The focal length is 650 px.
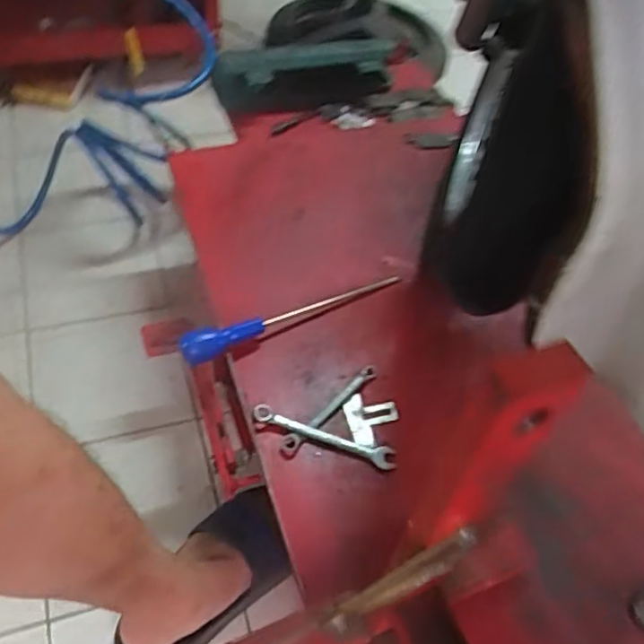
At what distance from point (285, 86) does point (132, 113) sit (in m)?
0.302

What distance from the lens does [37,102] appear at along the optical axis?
3.876ft

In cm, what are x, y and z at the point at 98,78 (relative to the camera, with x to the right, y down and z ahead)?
(-40.9, -44.5, 119.0)

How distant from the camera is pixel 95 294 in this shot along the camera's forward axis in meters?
0.958

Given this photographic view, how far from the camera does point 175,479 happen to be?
0.798 meters

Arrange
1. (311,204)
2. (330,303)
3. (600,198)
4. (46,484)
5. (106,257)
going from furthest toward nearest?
1. (106,257)
2. (311,204)
3. (330,303)
4. (46,484)
5. (600,198)

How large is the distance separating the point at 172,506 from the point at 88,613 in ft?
0.475

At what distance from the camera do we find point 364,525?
0.610 meters

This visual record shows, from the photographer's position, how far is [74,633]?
677 mm

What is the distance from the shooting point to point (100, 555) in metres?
0.484

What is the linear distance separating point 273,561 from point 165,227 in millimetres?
537

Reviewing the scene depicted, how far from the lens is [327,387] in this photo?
0.684 metres

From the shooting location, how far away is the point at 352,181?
35.22 inches

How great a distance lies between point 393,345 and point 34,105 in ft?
2.813

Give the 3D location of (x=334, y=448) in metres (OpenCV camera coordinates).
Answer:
(0.012, 0.125, 0.642)

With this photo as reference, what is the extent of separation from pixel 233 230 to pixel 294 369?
0.263 metres

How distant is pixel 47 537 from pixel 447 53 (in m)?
1.168

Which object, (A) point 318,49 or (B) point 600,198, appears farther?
(A) point 318,49

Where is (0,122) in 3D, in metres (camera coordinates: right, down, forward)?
(-0.547, -0.339, 1.108)

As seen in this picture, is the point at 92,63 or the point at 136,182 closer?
the point at 136,182

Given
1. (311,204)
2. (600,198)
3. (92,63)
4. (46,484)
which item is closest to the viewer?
(600,198)

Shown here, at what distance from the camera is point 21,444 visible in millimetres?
374

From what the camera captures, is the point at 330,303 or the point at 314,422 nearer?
the point at 314,422
